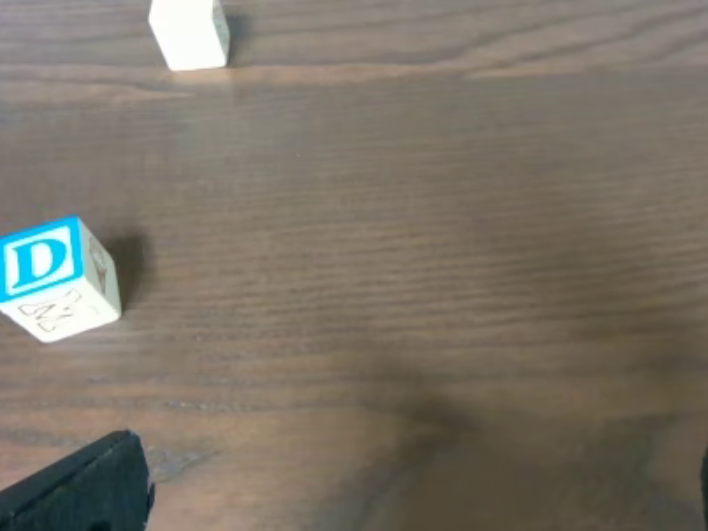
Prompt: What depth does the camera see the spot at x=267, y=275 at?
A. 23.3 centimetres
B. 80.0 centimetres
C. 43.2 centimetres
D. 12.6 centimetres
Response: A

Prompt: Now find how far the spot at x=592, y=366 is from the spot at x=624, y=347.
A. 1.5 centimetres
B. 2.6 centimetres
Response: A

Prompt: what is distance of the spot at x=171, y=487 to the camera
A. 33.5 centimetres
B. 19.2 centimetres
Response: B

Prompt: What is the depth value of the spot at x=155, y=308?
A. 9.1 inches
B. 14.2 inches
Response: A

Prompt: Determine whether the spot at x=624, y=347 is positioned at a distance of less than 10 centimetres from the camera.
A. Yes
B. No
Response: B

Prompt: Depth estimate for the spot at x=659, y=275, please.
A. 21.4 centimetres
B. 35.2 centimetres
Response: A

